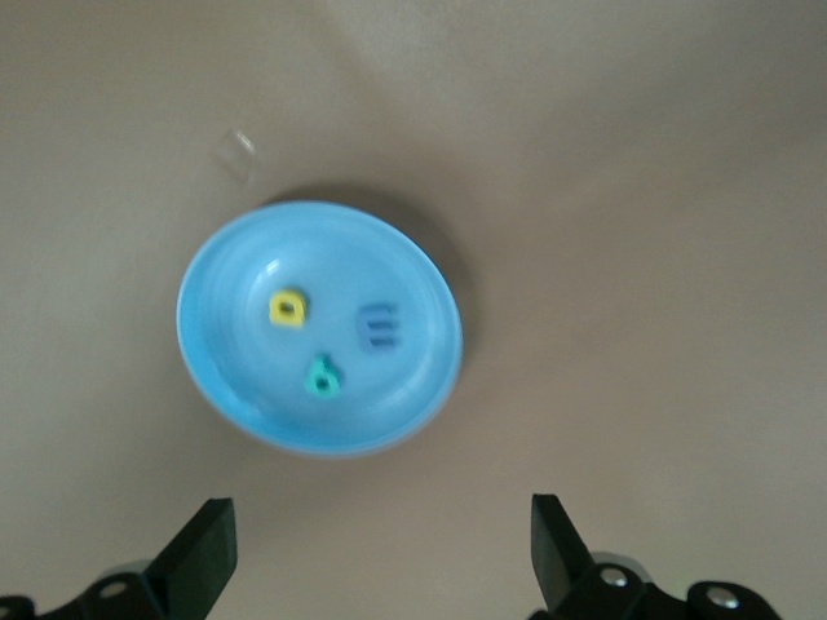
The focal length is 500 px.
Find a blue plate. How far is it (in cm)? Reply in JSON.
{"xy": [319, 330], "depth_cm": 36.8}
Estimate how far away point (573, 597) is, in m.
0.10
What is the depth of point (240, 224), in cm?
31.8
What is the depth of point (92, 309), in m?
0.36
